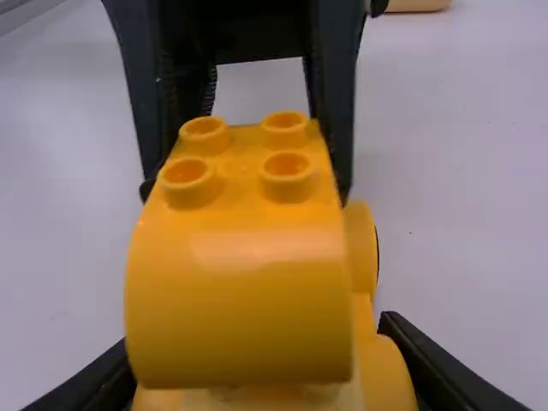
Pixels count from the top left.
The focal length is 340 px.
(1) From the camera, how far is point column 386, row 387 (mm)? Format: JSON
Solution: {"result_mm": 64}
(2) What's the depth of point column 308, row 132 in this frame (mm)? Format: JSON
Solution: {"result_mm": 70}
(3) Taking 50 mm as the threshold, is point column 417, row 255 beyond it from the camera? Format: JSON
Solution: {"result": true}
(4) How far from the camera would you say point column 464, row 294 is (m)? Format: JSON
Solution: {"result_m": 0.12}
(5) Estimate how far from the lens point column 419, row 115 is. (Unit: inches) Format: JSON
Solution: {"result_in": 8}
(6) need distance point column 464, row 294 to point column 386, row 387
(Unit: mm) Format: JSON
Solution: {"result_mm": 68}
